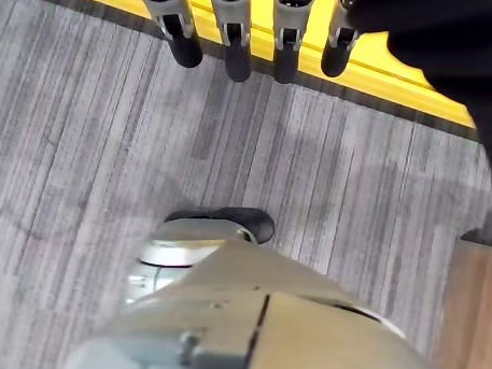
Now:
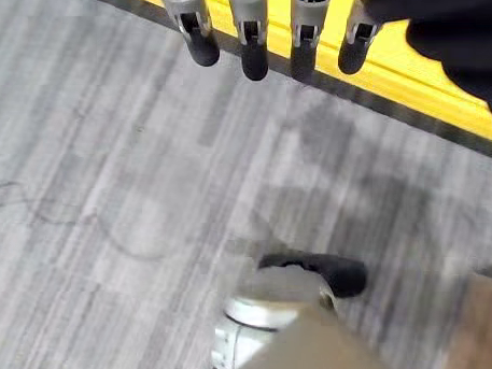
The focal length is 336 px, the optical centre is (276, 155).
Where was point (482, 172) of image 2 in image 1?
[459, 153]
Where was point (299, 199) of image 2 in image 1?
[304, 202]
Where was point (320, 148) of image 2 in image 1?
[317, 149]
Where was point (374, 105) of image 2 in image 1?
[360, 101]
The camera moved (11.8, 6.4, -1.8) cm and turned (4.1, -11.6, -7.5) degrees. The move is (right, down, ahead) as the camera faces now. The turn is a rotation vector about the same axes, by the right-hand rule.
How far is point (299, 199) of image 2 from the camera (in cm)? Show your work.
Same point in image 1: (304, 202)
Lens distortion: small
With the camera's turn undone = (304, 202) rotated by (-4.1, 11.6, 7.5) degrees = (367, 237)
Shift in x = 367 - 299 = 68 px
Pixels from centre = 367 - 276 = 91 px
Depth = (focal length × move right - pixels from centre × move ahead) / shift = (336 × 11.8 - 91 × (-1.8)) / 68 = (3964.8 - (-163.8)) / 68 = 4128.6 / 68 = 60.7 cm
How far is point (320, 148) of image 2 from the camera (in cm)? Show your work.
Same point in image 1: (317, 149)
Lens distortion: small
With the camera's turn undone = (317, 149) rotated by (-4.1, 11.6, 7.5) degrees = (388, 184)
Shift in x = 388 - 320 = 68 px
Pixels from centre = 388 - 276 = 112 px
Depth = (focal length × move right - pixels from centre × move ahead) / shift = (336 × 11.8 - 112 × (-1.8)) / 68 = (3964.8 - (-201.6)) / 68 = 4166.4 / 68 = 61.3 cm
